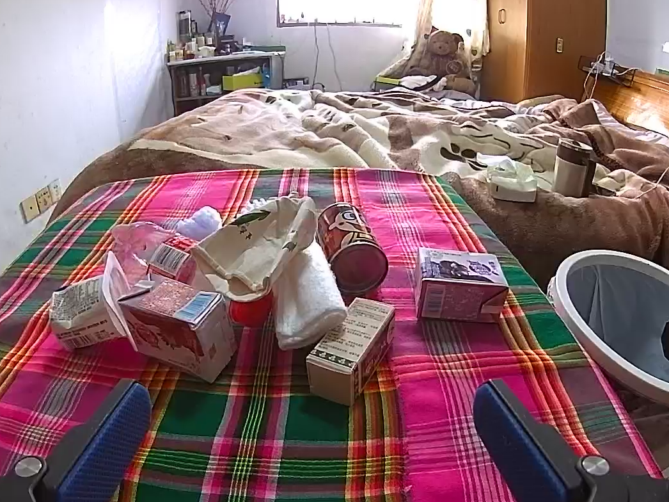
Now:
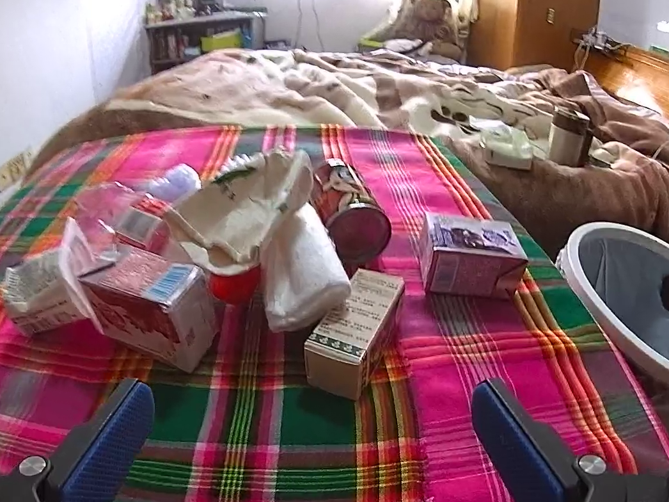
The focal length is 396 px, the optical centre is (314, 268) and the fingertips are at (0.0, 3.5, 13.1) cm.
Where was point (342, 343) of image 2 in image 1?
[337, 357]
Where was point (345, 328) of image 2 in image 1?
[340, 345]
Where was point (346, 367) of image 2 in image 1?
[340, 376]
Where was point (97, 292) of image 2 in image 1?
[135, 313]
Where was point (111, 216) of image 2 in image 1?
[145, 250]
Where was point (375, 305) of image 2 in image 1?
[367, 326]
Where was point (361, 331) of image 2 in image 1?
[354, 348]
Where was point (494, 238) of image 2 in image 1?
[479, 269]
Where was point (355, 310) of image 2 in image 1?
[351, 331]
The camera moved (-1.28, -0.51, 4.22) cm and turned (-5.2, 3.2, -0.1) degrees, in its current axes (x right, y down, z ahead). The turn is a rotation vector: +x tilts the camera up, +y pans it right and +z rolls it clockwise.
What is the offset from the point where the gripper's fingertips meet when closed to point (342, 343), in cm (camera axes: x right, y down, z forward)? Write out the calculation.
In image 1: (337, 357)
Lens distortion: small
Corrected for the turn = (337, 357) rotated by (5.2, -3.2, 0.1) degrees = (315, 320)
Shift in x = 315 - 342 = -27 px
Pixels from centre = 315 - 314 = 1 px
Depth = (focal length · move right - pixels from centre · move ahead) / shift = (396 · (-1.28) - 1 · 4.22) / (-27) = (-506.88 - 4.22) / (-27) = -511.1 / (-27) = 18.9 cm
Right of the camera = (x - centre x) · depth / focal length = (342 - 314) · 18.9 / 396 = 1.3 cm
Down from the camera = (y - centre y) · depth / focal length = (343 - 268) · 18.9 / 396 = 3.6 cm
From the fingertips = (right, down, depth) - fingertips = (1.3, 3.6, 18.9) - (0.0, 3.5, 13.1) = (1.3, 0.1, 5.8) cm
Would the fingertips close on that exact spot? no
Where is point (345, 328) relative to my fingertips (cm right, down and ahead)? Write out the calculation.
In image 1: (340, 345)
Lens distortion: small
Corrected for the turn = (340, 345) rotated by (5.2, -3.2, 0.1) degrees = (318, 308)
Shift in x = 318 - 345 = -27 px
Pixels from centre = 318 - 314 = 4 px
Depth = (focal length · move right - pixels from centre · move ahead) / shift = (396 · (-1.28) - 4 · 4.22) / (-27) = (-506.88 - 16.88) / (-27) = -523.76 / (-27) = 19.4 cm
Right of the camera = (x - centre x) · depth / focal length = (345 - 314) · 19.4 / 396 = 1.5 cm
Down from the camera = (y - centre y) · depth / focal length = (328 - 268) · 19.4 / 396 = 2.9 cm
From the fingertips = (right, down, depth) - fingertips = (1.5, 2.9, 19.4) - (0.0, 3.5, 13.1) = (1.5, -0.6, 6.3) cm
Would the fingertips close on that exact spot? no
